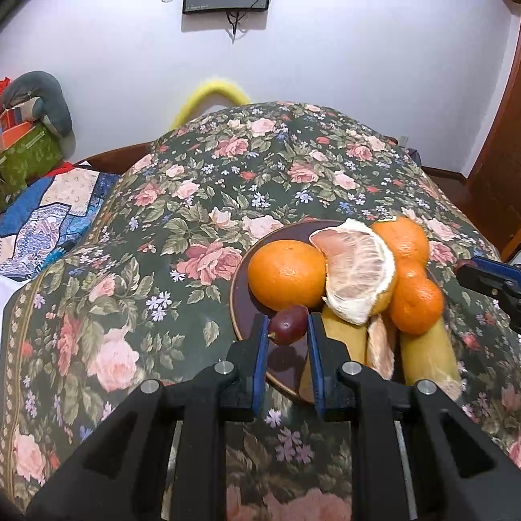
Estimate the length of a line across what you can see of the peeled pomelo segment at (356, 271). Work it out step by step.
Actual span ≈ 4.9 cm
Edge pixels: (325, 279), (395, 262)
Span in the image = √((395 - 325)² + (279 - 262)²) = 72 px
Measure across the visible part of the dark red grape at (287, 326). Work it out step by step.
Actual span ≈ 2.0 cm
Edge pixels: (287, 345), (289, 307)
Span in the image = √((289 - 287)² + (345 - 307)²) = 38 px
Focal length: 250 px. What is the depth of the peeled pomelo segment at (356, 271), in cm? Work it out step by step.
Depth = focal length · actual span / span in the image = 250 · 4.9 / 72 = 17.0 cm
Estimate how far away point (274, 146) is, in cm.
38.8
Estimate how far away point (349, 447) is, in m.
0.13
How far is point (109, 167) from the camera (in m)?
0.61
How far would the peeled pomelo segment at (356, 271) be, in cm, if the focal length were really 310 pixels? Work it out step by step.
Depth = focal length · actual span / span in the image = 310 · 4.9 / 72 = 21.1 cm
